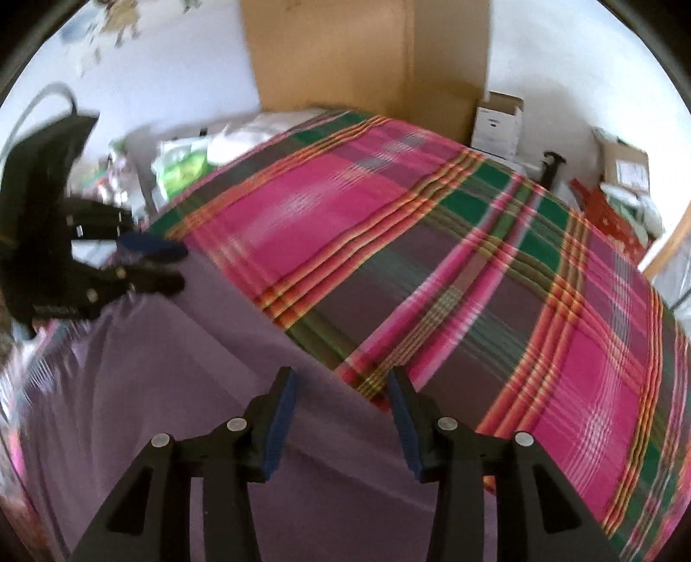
When the spot at pixel (x=325, y=125) and the spot at pixel (x=373, y=254) are compared by distance to the camera, the closer is the spot at pixel (x=373, y=254).
distance from the spot at pixel (x=373, y=254) to the spot at pixel (x=390, y=108) is roughly 25.0 in
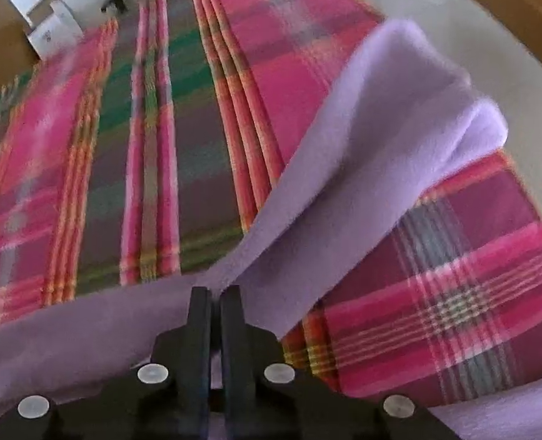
When the spot at pixel (x=26, y=380) and the spot at pixel (x=124, y=407) are compared by distance to the camera, the closer is the spot at pixel (x=124, y=407).
distance from the spot at pixel (x=124, y=407) to the spot at pixel (x=312, y=307) is roughly 4.4 in
